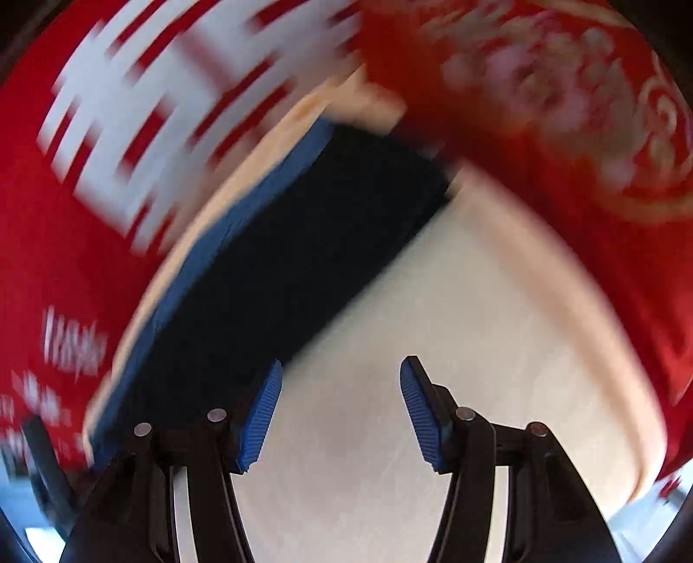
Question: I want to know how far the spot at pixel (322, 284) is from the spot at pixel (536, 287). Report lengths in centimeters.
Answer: 14.0

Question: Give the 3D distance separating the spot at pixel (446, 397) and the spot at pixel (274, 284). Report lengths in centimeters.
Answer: 14.0

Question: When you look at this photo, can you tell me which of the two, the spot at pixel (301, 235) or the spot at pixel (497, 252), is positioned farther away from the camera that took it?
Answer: spot at pixel (301, 235)

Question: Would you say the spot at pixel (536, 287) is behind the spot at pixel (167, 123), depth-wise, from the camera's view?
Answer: no

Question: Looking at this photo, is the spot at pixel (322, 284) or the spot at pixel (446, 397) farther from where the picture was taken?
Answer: spot at pixel (322, 284)

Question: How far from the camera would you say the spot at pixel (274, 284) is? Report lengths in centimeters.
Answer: 18.6

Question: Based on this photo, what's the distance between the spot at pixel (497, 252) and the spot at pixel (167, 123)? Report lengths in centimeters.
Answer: 28.1

